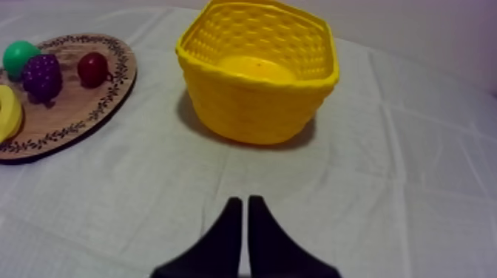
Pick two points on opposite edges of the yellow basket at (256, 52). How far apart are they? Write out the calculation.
Physical span ≈ 16.2 cm
Edge pixels: (184, 72), (338, 72)
Apparent span = 338 - 184 = 154 px
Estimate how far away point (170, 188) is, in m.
0.289
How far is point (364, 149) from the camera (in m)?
0.375
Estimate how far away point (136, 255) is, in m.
0.232
